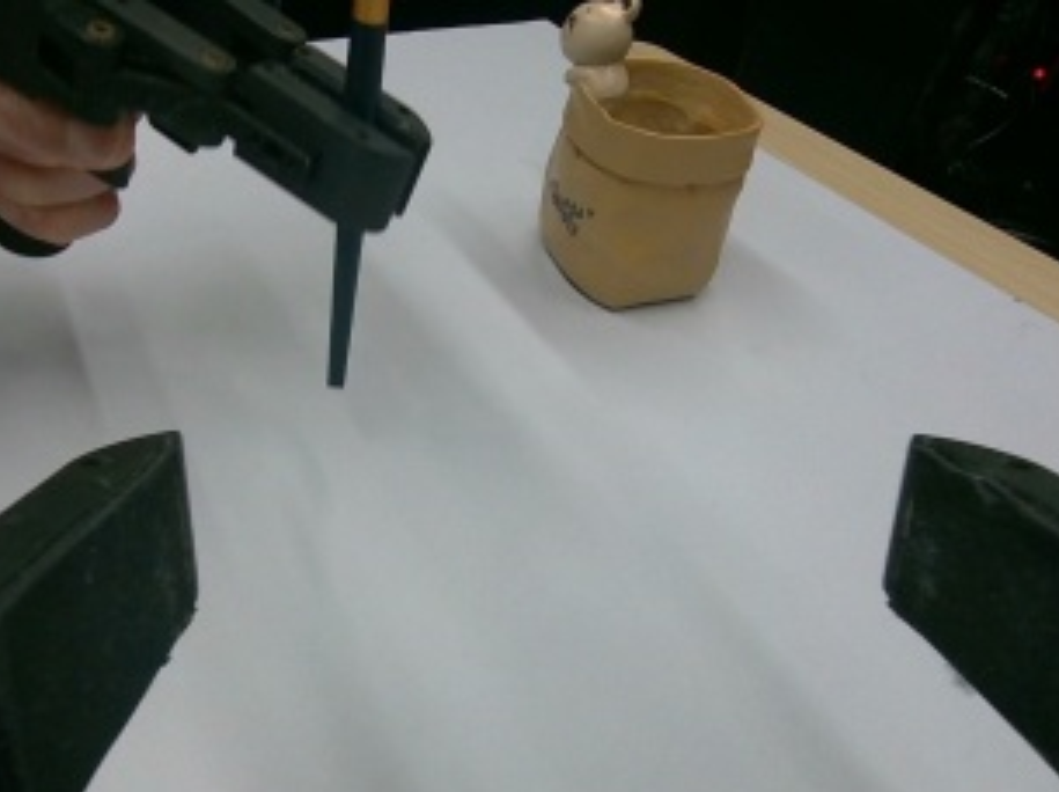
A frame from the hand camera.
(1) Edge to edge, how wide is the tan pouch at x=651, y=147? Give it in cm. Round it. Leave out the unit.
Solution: 7
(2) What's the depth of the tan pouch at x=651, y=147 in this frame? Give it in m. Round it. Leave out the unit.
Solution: 0.26
